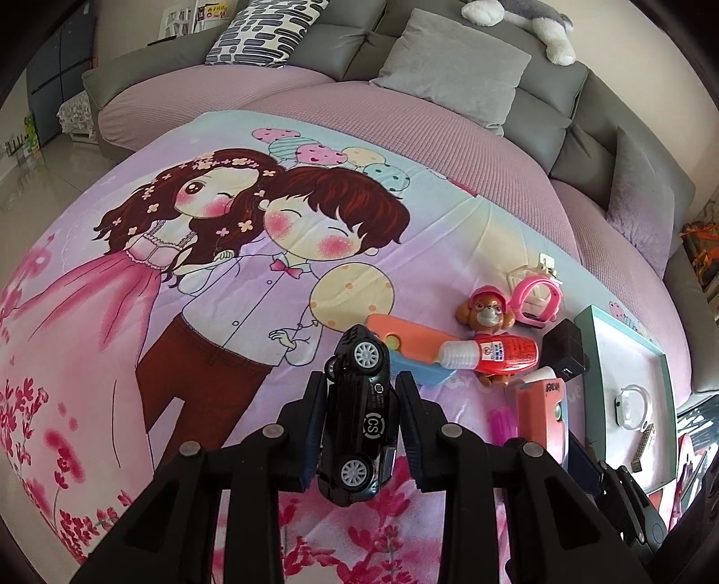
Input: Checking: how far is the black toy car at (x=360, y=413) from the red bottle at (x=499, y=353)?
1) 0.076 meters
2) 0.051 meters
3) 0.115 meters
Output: 3) 0.115 meters
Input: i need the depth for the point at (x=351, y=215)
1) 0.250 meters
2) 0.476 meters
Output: 1) 0.250 meters
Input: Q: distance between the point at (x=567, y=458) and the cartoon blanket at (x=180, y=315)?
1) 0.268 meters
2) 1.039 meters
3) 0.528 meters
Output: 1) 0.268 meters
